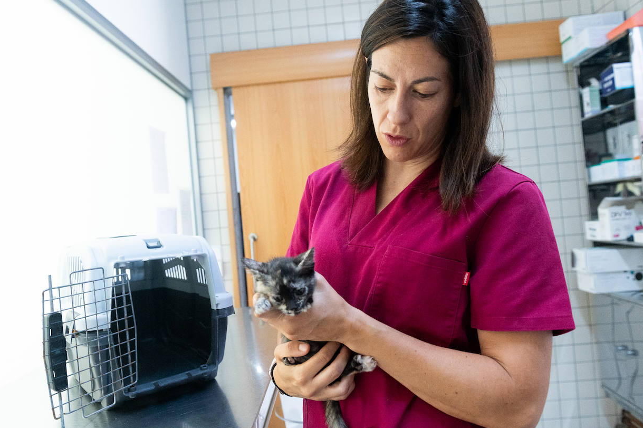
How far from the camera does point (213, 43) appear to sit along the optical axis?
332 cm

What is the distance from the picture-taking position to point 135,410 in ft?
3.78

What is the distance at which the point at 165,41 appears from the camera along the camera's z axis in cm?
283

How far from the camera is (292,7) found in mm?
3305

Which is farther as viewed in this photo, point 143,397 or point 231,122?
point 231,122

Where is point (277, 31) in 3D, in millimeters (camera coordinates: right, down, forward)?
(-339, -1391, 3316)

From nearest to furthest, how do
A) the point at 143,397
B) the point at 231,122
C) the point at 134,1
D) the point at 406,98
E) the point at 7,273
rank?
1. the point at 406,98
2. the point at 143,397
3. the point at 7,273
4. the point at 134,1
5. the point at 231,122

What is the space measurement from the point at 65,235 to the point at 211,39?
7.10 ft

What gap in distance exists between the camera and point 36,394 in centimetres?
130

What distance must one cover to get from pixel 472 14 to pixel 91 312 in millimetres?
1108

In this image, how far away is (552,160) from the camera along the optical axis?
3.30m

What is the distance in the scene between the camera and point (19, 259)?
1471mm

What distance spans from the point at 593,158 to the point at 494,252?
113 inches

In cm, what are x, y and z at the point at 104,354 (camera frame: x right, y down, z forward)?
(-55, 36, 110)

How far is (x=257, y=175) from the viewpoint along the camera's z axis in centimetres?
329

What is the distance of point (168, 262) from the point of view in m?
1.45

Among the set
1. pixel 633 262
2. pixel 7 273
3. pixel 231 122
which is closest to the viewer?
pixel 7 273

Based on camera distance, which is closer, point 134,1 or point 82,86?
point 82,86

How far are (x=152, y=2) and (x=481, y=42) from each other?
7.84ft

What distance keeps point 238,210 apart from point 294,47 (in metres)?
1.29

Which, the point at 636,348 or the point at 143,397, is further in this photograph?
the point at 636,348

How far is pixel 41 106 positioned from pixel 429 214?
1526 millimetres

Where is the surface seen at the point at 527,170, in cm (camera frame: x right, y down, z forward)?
(155, -33, 332)
